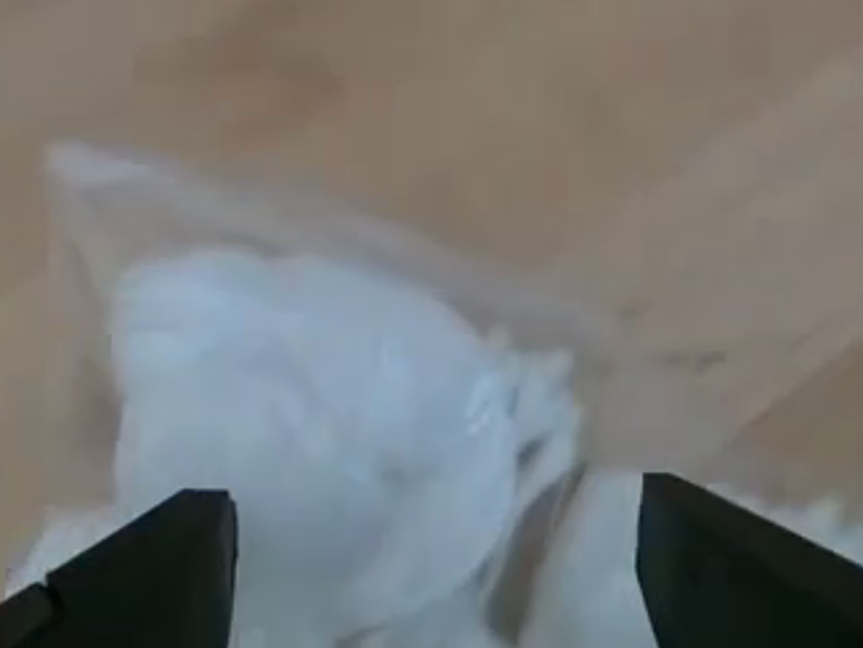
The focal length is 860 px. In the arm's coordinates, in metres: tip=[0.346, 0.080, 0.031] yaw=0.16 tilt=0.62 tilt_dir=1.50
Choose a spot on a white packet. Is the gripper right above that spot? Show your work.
White packet: pixel (373, 535)
Going straight down, the gripper lands at: (399, 514)
Gap right in the image ≈ -0.004 m
Gap up in the image ≈ -0.002 m
Image right, in the arm's axes = (cos(yaw), sin(yaw)) = (cos(0.16), sin(0.16)) = (0.987, 0.159)
Image up, in the arm's axes = (-sin(yaw), cos(yaw)) = (-0.159, 0.987)
Move = gap right × image right + gap up × image up = -0.004 × (0.987, 0.159) + (-0.002) × (-0.159, 0.987) = (-0.004, -0.003) m
Target = tip + move = (0.346, 0.080) + (-0.004, -0.003) = (0.342, 0.077) m
Length of the move = √((-0.004)² + (-0.003)²) = 0.005 m
Lined up (within 0.02 m)? 0.005 < 0.02, so yes
